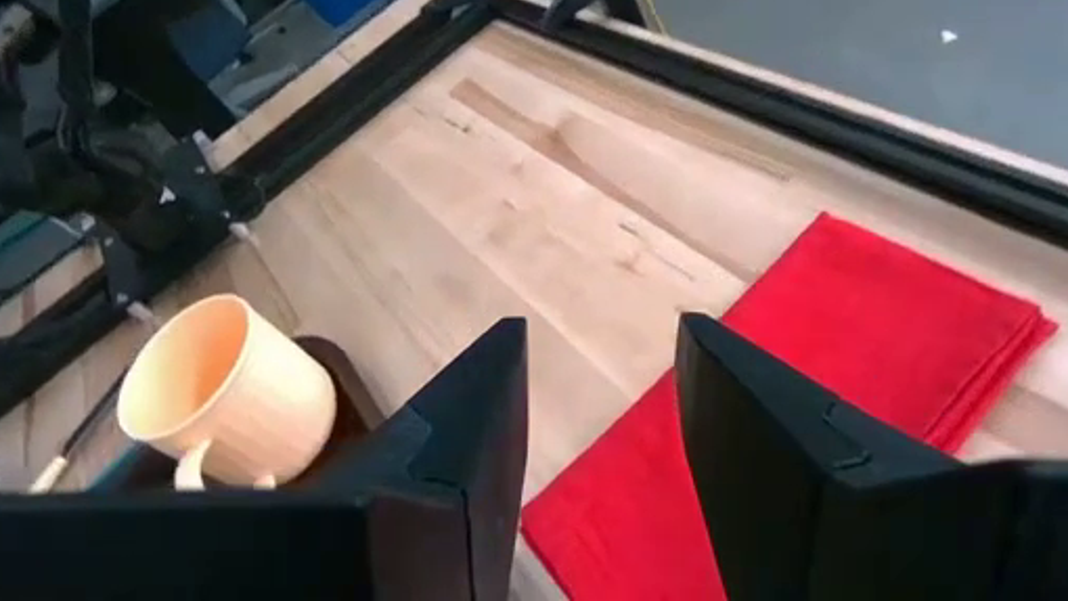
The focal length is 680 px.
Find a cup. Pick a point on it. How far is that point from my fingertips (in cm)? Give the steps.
Where the fingertips would meet: at (600, 340), depth: about 10.9 cm
Cup: at (225, 403), depth: about 33.5 cm
Forward = object depth - fingertip depth = 33.5 - 10.9 = 22.6 cm
Right of the fingertips: about -16.4 cm
Down from the fingertips: about 7.0 cm
Total distance = sqrt(forward^2 + right^2 + down^2) = sqrt(22.6^2 + (-16.4)^2 + 7.0^2) = 28.8 cm
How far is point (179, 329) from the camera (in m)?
0.39
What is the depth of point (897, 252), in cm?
32.5
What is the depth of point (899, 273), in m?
0.32
